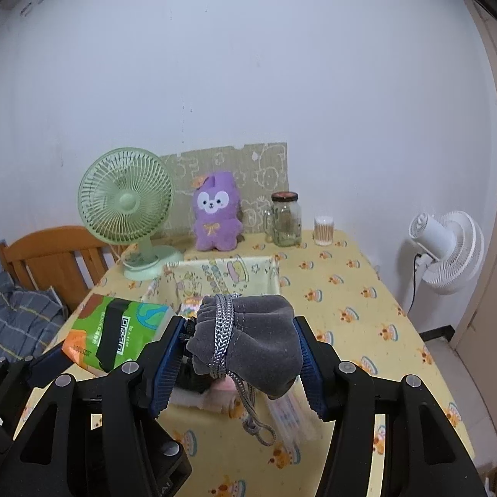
Loading items starting from the right side of the image, is the purple plush loaded after or before the green desk fan?
Before.
If the two objects switched spots, which would shift right in the camera's view, the green desk fan or the purple plush?
The green desk fan.
